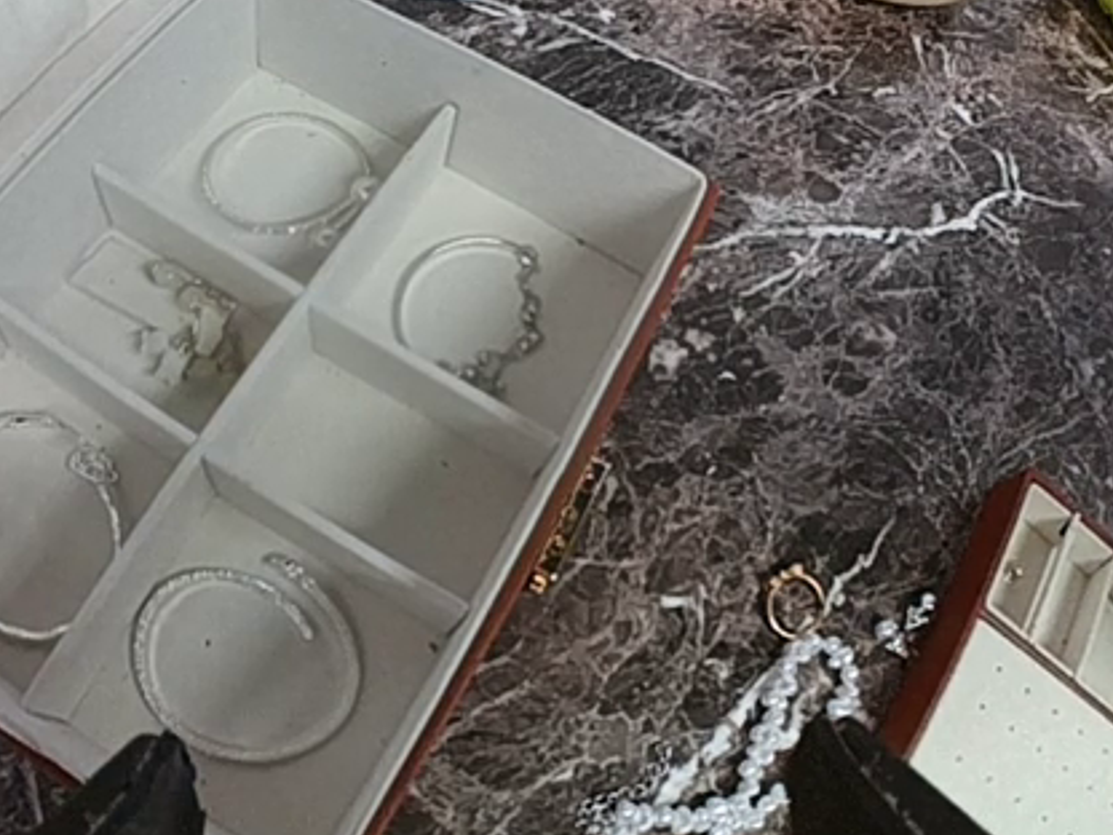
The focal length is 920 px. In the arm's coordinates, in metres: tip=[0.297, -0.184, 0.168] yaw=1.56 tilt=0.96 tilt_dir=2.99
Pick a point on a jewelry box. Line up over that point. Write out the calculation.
Jewelry box: pixel (159, 330)
Where the gripper would land: (411, 781)
Gap right in the image ≈ -0.074 m
Gap up in the image ≈ 0.126 m
Image right, in the arm's axes = (cos(yaw), sin(yaw)) = (cos(1.56), sin(1.56)) = (0.011, 1.000)
Image up, in the arm's axes = (-sin(yaw), cos(yaw)) = (-1.000, 0.011)
Move = gap right × image right + gap up × image up = -0.074 × (0.011, 1.000) + 0.126 × (-1.000, 0.011) = (-0.127, -0.073) m
Goal = tip + move = (0.297, -0.184) + (-0.127, -0.073) = (0.170, -0.257) m
Distance to move = √((-0.127)² + (-0.073)²) = 0.146 m
Lined up before moving (within 0.02 m)? 0.146 ≥ 0.02, so no
